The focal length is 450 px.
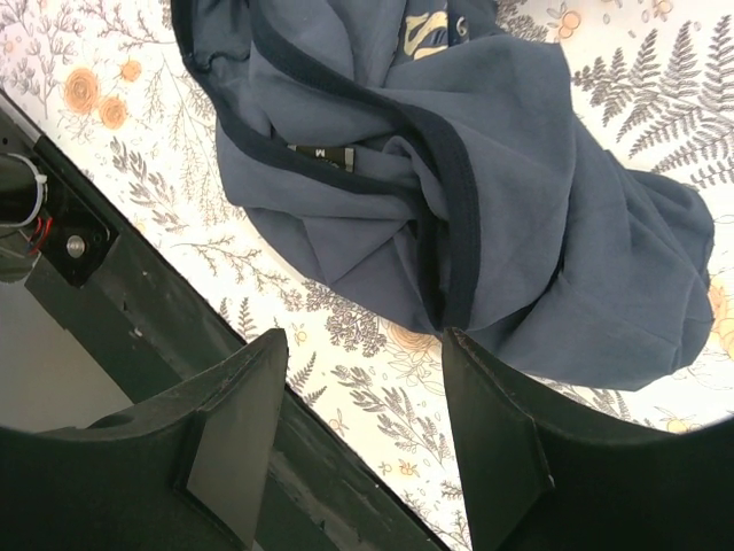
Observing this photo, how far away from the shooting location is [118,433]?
0.207 feet

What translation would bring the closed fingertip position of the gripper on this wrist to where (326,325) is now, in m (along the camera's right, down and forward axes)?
(-0.030, 0.015, 0.197)

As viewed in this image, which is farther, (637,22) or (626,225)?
(637,22)

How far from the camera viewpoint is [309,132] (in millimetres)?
261

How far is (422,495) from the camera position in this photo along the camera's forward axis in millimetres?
335

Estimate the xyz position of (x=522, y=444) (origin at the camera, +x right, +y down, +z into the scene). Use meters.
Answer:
(0.025, 0.027, 0.073)

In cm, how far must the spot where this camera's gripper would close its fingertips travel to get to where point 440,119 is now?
12.4

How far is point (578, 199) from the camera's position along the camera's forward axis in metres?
0.22

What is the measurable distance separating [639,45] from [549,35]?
0.176 ft

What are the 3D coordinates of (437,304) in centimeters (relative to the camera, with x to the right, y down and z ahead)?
(4.1, 1.4, 26.5)

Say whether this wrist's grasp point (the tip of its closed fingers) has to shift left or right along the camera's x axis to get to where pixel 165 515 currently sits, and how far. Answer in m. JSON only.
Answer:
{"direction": "left", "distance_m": 0.028}

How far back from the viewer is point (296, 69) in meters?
0.23

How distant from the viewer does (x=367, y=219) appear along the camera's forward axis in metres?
0.28

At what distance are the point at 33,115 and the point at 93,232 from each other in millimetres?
130

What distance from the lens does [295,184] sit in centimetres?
27.6

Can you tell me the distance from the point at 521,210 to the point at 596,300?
2.27 inches

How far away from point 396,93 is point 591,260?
0.13 meters

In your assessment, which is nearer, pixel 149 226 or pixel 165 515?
pixel 165 515

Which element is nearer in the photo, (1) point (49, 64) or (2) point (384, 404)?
(2) point (384, 404)

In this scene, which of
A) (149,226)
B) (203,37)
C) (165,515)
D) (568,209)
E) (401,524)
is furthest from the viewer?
(149,226)

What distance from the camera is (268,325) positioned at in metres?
0.36

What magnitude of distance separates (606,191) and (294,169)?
172 millimetres

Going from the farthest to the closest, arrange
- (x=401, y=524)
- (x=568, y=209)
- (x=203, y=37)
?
(x=401, y=524)
(x=203, y=37)
(x=568, y=209)

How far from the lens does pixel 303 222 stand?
30.9cm

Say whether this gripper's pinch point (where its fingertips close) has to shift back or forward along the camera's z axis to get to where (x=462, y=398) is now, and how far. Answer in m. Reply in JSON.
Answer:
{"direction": "back", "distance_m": 0.030}

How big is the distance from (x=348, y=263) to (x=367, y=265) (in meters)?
0.01

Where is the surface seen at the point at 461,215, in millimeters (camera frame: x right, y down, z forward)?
(46, -32, 220)
